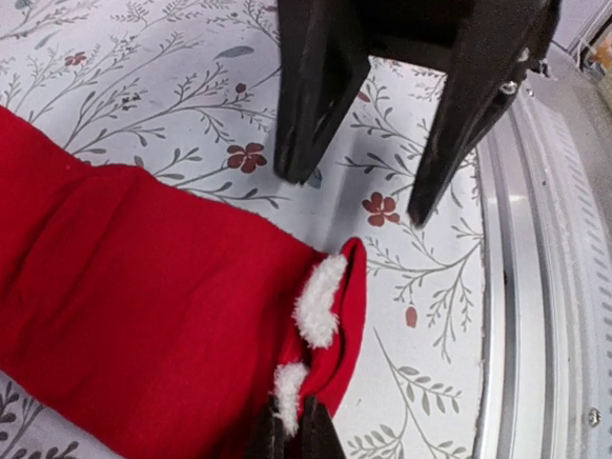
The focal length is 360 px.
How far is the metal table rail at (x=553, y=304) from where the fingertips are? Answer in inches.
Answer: 5.9 inches
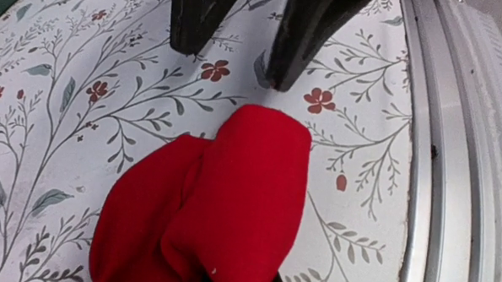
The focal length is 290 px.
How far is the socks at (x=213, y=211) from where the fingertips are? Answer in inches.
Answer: 1.2 inches
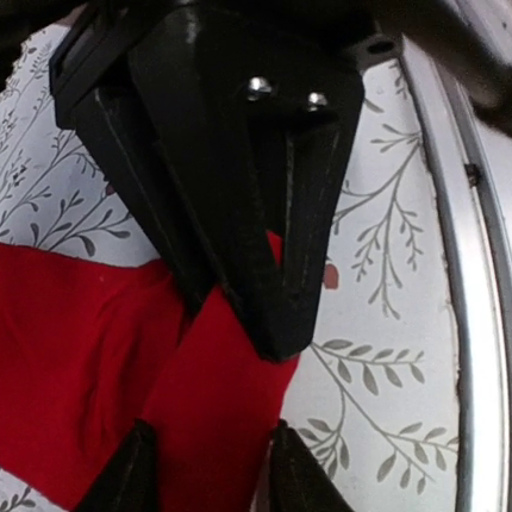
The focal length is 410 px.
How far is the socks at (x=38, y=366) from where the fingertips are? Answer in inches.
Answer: 2.9 inches
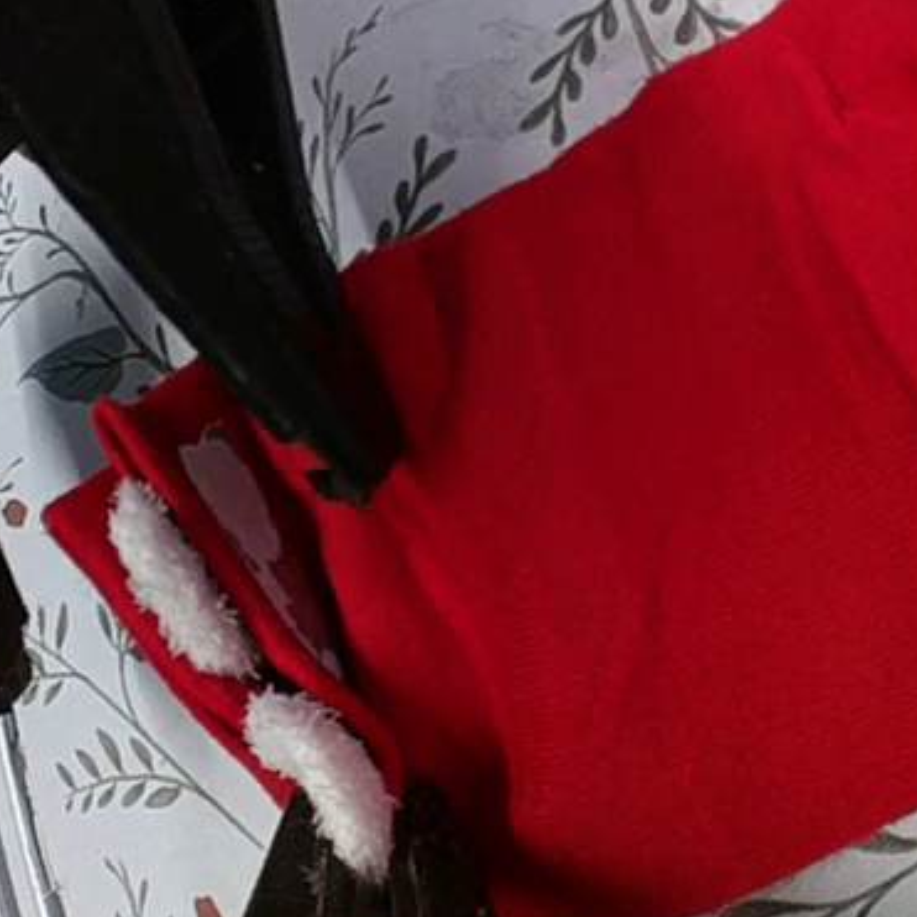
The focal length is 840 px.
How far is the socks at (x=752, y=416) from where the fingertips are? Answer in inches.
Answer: 2.5 inches
